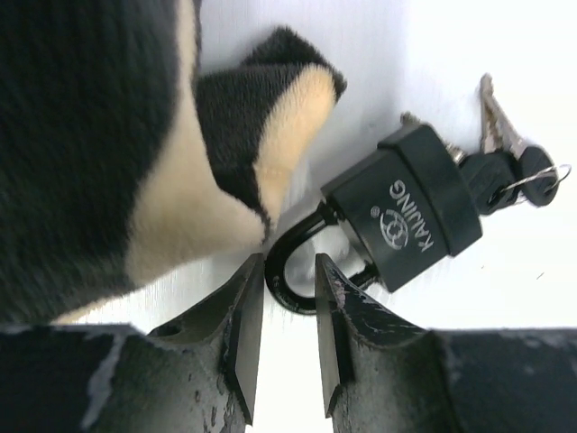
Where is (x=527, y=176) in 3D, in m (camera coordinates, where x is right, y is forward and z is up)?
(0.110, 0.163, 0.019)

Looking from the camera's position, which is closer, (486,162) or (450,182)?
(450,182)

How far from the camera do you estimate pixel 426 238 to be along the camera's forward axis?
0.14m

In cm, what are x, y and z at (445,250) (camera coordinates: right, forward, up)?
(6.3, 14.6, -1.4)

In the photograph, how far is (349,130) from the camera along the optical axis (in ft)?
0.50

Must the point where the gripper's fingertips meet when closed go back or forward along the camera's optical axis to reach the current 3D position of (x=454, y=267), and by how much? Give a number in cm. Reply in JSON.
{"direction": "forward", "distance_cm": 2.9}

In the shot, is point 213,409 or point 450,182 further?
point 450,182

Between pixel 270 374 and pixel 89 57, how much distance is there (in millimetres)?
151

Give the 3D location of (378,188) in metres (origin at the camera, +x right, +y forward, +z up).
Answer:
(0.032, 0.134, 0.010)

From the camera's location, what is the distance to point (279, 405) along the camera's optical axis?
0.543ft

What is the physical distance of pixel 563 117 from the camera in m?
0.18

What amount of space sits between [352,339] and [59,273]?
0.05 m

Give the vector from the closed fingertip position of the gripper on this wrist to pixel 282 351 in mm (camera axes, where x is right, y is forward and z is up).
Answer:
(-3, 12, -43)

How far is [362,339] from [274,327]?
101 mm

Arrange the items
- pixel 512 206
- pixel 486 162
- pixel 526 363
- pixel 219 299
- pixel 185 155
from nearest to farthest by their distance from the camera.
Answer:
1. pixel 526 363
2. pixel 185 155
3. pixel 219 299
4. pixel 486 162
5. pixel 512 206

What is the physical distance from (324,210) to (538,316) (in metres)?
0.15

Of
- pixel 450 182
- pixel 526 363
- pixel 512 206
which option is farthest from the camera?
pixel 512 206

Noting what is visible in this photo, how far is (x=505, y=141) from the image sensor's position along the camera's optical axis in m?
0.17

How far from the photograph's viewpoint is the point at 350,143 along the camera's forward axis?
0.500ft

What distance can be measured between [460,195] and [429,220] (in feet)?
0.05

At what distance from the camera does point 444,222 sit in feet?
0.46

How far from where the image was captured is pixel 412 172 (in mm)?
134

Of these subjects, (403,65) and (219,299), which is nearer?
(219,299)

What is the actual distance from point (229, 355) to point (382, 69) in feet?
0.43

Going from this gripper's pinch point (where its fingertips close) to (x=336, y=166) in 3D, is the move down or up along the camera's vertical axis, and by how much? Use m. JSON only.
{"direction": "up", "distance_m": 0.041}

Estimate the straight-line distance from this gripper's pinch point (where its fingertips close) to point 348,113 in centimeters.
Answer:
6.8

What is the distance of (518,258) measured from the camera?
188mm
